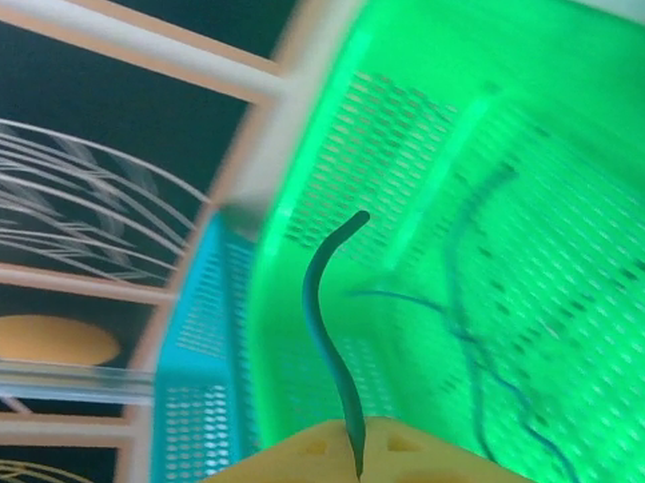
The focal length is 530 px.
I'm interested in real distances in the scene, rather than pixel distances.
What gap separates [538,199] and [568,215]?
0.078ft

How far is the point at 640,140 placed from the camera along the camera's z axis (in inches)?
8.57

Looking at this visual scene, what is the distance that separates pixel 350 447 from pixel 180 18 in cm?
36.0

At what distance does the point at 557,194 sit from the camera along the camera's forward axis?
0.266 meters

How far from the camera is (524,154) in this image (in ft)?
0.965

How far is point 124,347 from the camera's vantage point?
771mm

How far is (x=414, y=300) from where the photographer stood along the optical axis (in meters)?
0.361

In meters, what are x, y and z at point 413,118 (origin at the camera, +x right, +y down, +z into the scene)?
(0.059, -0.080, 0.342)

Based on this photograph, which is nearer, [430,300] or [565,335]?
[565,335]

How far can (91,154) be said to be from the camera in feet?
1.523

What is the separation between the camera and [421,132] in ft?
1.140

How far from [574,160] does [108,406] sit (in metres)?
0.786

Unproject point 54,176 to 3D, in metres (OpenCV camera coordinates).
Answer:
(-0.240, -0.058, 0.483)

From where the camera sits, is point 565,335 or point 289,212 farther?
point 289,212

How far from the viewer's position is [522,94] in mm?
295

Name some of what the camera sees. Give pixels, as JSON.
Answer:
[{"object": "green cable", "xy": [313, 288]}]

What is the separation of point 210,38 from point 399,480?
37.3 cm
